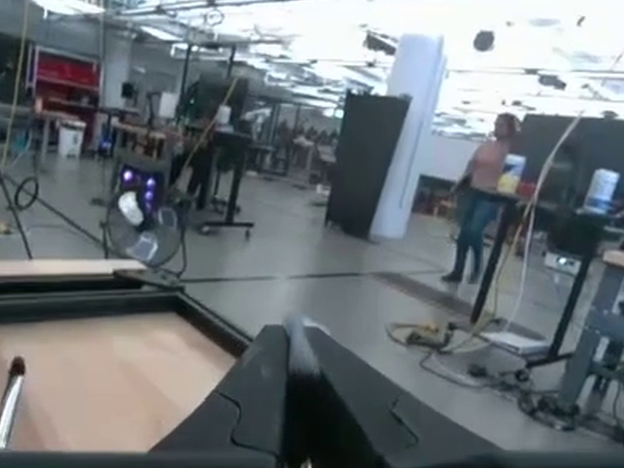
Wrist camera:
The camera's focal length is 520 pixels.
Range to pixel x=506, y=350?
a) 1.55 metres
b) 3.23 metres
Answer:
b)
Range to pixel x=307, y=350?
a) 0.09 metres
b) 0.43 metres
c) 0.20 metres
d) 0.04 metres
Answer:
a)
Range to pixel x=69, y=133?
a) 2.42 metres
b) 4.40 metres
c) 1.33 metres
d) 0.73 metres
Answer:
b)
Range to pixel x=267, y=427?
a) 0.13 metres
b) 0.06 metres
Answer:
b)
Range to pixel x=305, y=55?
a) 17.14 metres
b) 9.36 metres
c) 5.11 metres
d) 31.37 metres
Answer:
c)
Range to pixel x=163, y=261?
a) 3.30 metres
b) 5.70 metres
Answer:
a)
